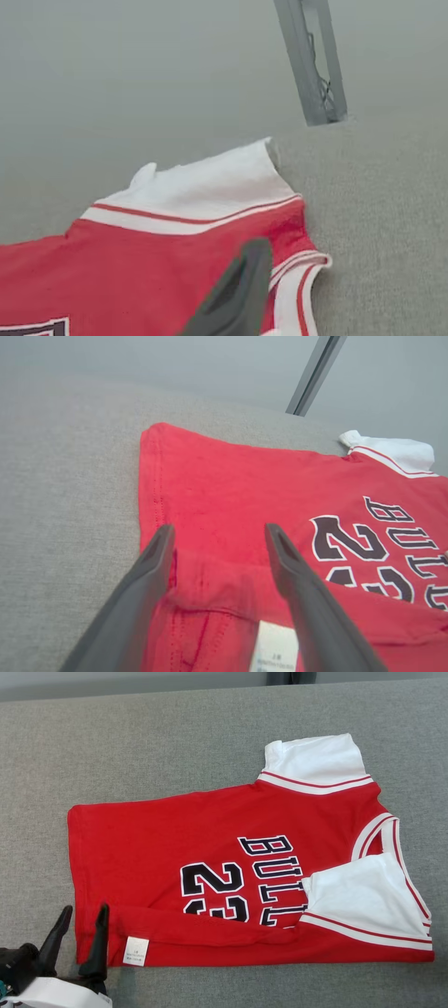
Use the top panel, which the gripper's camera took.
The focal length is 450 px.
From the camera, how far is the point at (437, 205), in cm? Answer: 25.8 centimetres.
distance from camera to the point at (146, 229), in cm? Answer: 31.0 centimetres.
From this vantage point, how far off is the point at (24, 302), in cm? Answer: 30.2 centimetres.
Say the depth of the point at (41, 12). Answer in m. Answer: 0.748 metres.
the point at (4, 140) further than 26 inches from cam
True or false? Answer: True.
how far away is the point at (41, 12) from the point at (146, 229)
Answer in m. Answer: 0.543 metres.
